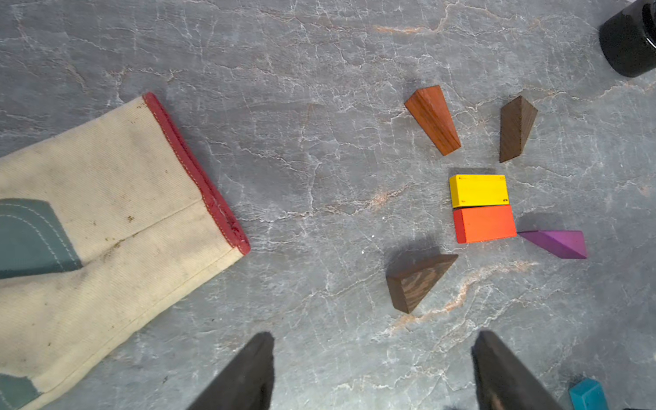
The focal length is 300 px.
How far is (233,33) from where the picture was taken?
0.857 ft

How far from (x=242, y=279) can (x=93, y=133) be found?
13.8 centimetres

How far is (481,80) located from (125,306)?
0.37 m

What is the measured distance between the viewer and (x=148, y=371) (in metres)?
0.22

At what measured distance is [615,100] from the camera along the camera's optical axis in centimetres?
35.2

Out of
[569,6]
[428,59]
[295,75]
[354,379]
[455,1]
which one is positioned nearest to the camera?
[354,379]

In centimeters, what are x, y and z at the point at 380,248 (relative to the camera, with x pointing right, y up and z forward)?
(4.8, -3.5, 26.0)

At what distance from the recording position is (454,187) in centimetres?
27.4

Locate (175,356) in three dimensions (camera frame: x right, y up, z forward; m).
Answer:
(-0.099, -0.094, 0.224)

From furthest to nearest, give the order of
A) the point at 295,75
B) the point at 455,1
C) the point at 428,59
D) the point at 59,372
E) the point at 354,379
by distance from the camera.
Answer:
the point at 455,1 > the point at 428,59 > the point at 295,75 > the point at 354,379 > the point at 59,372

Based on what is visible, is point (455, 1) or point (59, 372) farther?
point (455, 1)

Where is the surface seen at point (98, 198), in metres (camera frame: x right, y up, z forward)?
(-0.149, 0.005, 0.219)

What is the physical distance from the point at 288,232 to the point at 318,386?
111 mm

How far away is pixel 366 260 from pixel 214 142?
0.15 meters

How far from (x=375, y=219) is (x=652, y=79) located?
19.95 inches

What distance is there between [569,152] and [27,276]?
492 mm

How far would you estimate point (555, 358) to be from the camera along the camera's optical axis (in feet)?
0.91

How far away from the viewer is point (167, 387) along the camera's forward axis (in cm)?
22.1

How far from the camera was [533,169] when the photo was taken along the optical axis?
306mm

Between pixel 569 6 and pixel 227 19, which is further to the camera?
pixel 569 6

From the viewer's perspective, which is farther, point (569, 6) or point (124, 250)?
point (569, 6)

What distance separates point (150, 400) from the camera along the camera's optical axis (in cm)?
21.8

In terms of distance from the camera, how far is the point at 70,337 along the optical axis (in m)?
0.20
